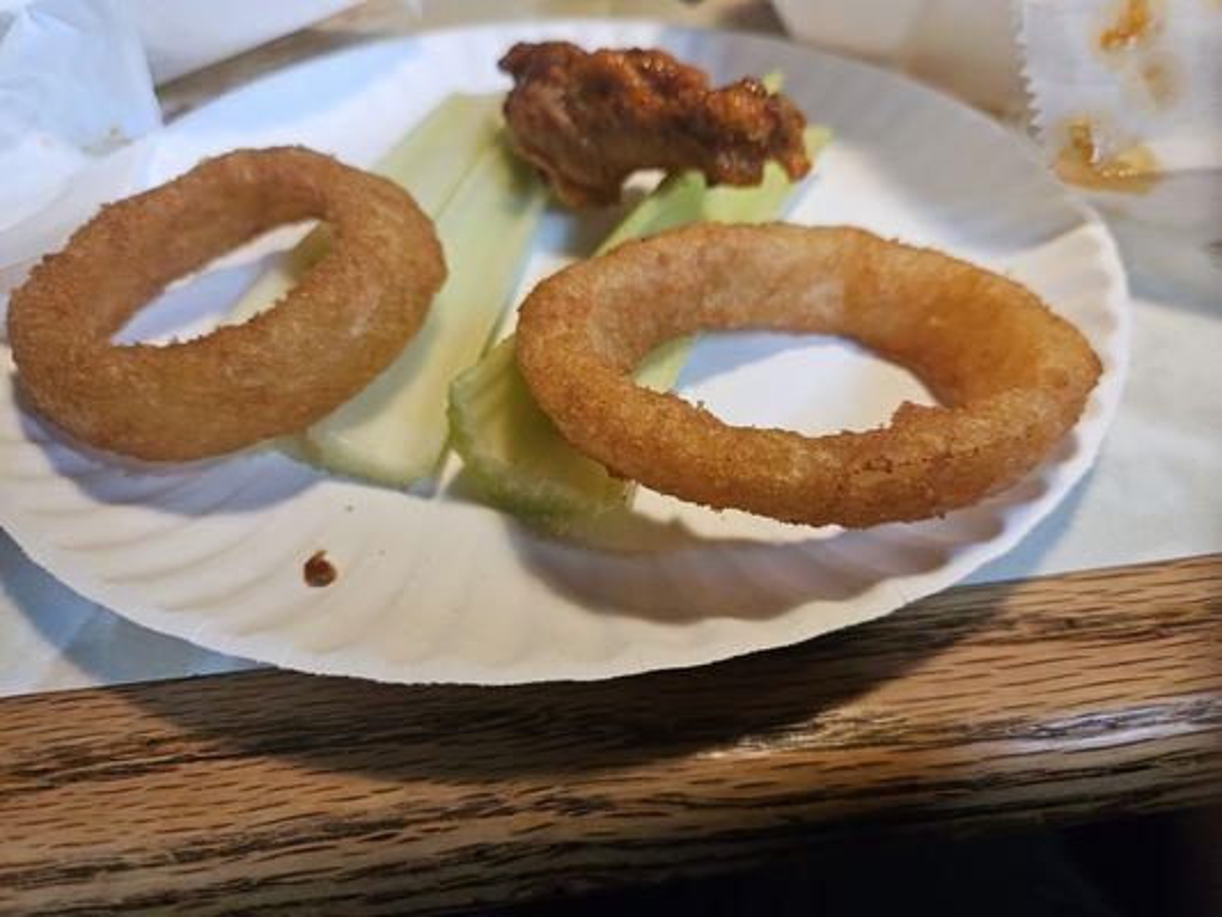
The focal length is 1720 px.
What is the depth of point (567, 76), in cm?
36.3
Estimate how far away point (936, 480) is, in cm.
27.9
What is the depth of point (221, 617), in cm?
27.5
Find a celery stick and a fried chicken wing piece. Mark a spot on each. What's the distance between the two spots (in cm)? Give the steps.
Celery stick: pixel (519, 420), depth ~ 30.8 cm
Fried chicken wing piece: pixel (640, 120), depth ~ 35.5 cm
Offset across the image ~ 6.7 cm
Depth offset = 35.5 - 30.8 = 4.7 cm
Total distance = sqrt(offset across the image**2 + depth offset**2) = sqrt(6.7**2 + 4.7**2) = 8.2 cm
